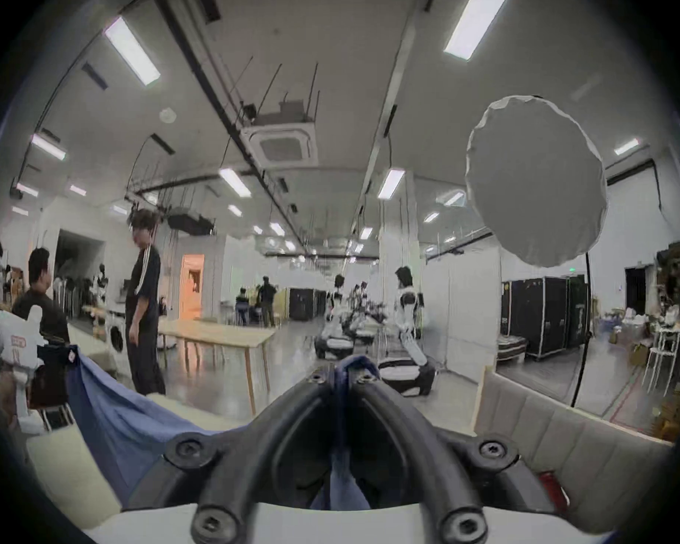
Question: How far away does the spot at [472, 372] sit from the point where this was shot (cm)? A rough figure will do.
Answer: Its depth is about 220 centimeters.

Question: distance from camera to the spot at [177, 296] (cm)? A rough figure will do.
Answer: I'd estimate 609 centimeters.

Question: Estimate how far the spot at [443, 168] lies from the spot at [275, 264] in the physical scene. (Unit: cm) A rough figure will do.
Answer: Estimated: 695 centimeters.

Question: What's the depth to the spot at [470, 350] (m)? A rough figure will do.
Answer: The camera is 2.33 meters from the spot at [470, 350].

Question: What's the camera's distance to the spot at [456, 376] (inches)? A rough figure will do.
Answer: Maybe 97 inches.

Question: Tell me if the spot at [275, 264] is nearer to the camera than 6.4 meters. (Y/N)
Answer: N.

